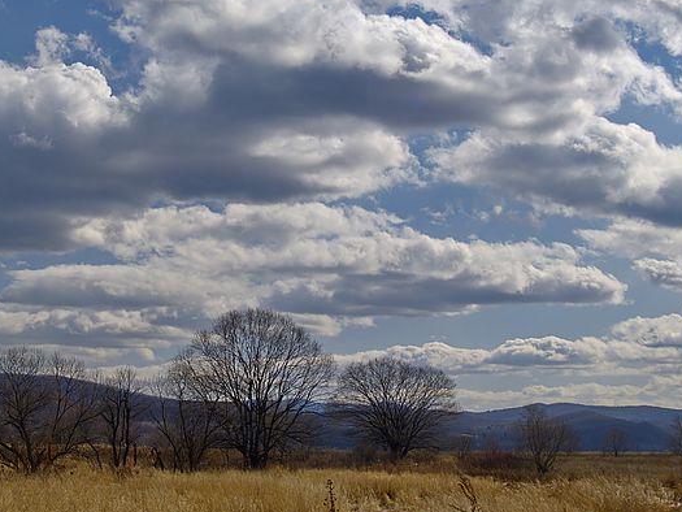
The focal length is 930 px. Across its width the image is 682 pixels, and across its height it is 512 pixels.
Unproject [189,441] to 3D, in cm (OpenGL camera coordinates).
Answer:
(-868, -1054, -5295)

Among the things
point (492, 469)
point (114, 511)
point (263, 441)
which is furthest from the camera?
point (263, 441)

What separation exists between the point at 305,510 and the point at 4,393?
1320 inches

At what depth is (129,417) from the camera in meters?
51.3

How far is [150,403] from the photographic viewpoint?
2327 inches

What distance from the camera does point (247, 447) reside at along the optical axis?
7022 centimetres

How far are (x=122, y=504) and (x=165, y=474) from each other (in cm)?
1222

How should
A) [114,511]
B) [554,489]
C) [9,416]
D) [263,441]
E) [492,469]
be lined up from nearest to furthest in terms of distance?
[114,511] < [554,489] < [9,416] < [492,469] < [263,441]

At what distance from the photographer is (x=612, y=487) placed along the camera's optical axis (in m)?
19.8

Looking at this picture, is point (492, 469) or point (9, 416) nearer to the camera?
point (9, 416)

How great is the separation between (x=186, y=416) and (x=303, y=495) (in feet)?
133

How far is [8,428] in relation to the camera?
4560 cm

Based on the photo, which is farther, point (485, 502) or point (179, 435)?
point (179, 435)

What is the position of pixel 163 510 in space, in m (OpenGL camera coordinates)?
(-2.93, -4.17, -15.32)

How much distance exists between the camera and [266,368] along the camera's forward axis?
75.8 meters

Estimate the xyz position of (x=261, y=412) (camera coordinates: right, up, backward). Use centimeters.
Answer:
(-624, -1225, -7290)

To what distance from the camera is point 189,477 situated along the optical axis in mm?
26712

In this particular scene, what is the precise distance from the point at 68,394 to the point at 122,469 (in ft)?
79.5

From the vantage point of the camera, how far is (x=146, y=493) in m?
18.3

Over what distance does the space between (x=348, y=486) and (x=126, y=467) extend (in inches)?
356

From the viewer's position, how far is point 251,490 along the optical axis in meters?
20.4

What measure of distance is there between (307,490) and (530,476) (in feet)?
72.8

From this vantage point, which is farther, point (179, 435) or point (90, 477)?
point (179, 435)
